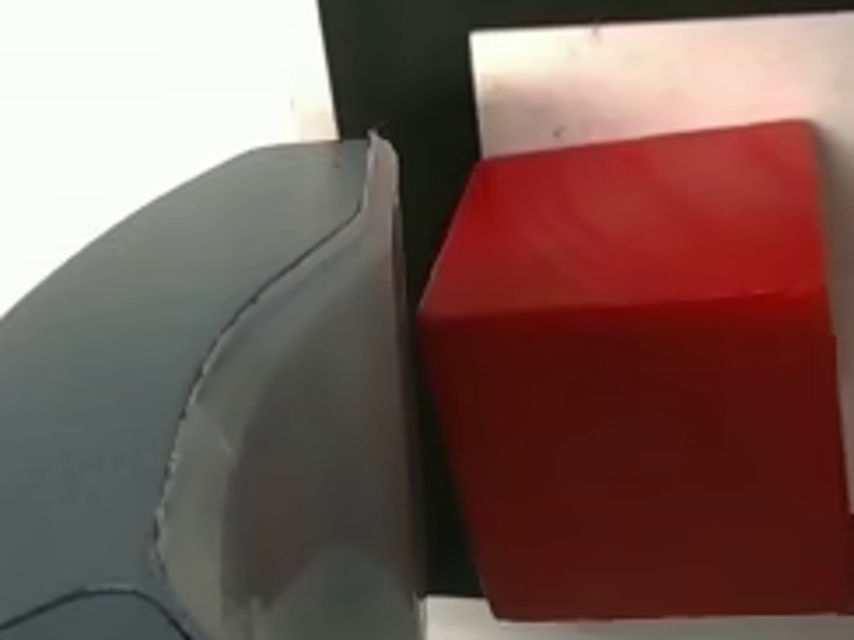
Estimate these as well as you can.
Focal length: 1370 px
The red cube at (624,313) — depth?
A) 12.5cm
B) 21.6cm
A
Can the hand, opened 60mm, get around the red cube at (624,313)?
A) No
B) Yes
B
